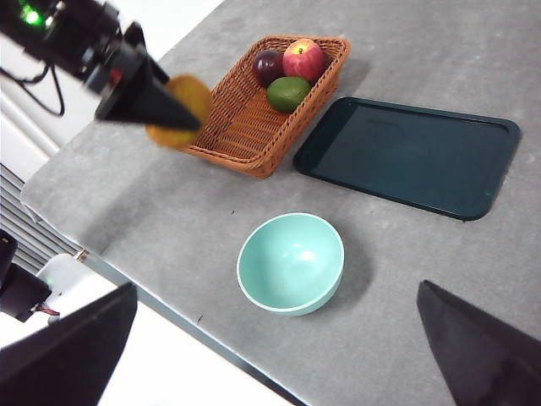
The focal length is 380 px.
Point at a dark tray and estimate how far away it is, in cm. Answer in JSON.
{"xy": [407, 155], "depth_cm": 51.1}
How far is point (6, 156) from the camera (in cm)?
131.8
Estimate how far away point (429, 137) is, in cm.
51.8
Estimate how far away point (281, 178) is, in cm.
56.2
